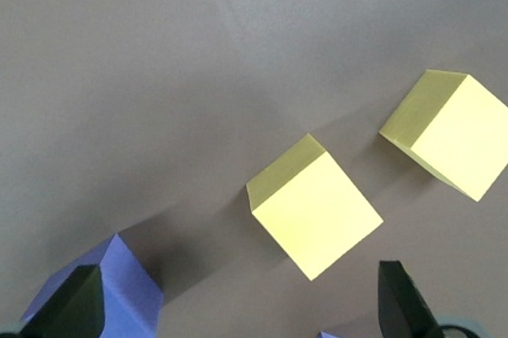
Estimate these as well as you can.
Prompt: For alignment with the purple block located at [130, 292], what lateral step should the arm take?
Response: left by 3.2 in

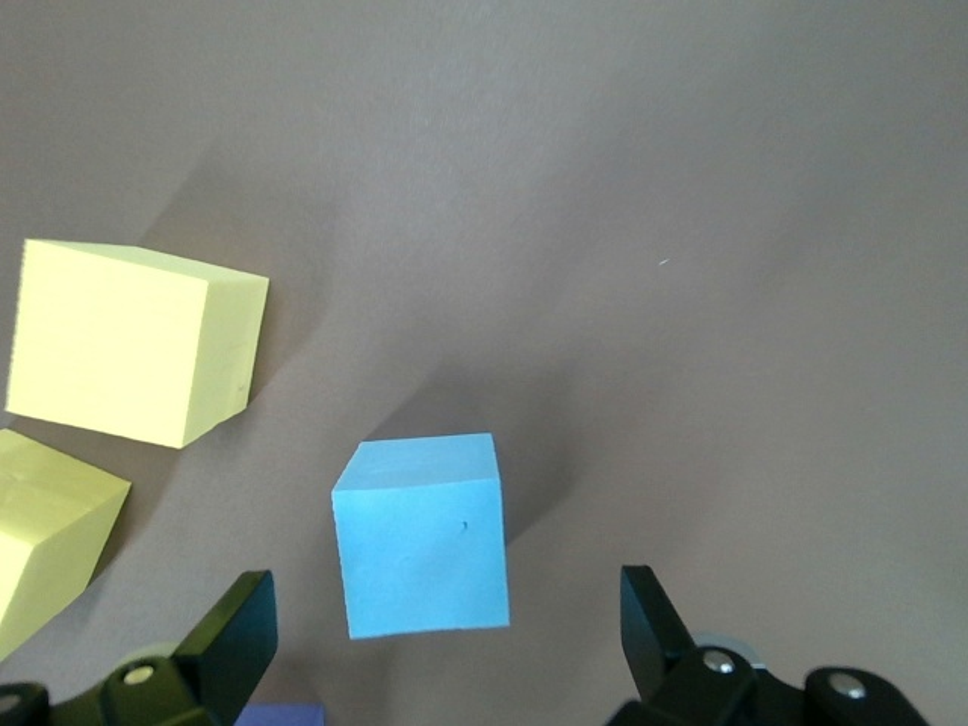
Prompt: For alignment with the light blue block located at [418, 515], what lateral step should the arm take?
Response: left by 0.5 in

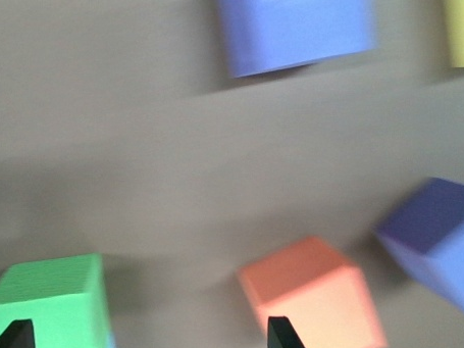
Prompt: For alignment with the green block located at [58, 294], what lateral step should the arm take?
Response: left by 2.3 in

